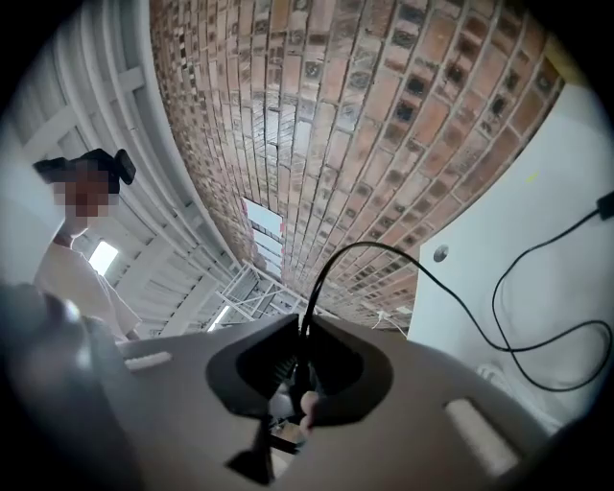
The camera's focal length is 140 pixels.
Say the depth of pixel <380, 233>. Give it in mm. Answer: The camera is 527 millimeters from pixel <380, 233>.
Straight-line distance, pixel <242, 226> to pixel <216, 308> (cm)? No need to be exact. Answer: ~315 centimeters
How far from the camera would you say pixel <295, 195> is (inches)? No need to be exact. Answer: Maybe 24 inches.
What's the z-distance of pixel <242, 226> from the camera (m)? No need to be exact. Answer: 1.21 meters or so.
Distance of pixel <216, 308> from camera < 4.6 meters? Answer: yes
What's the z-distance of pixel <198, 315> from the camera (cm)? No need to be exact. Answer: It's 261 centimeters away.
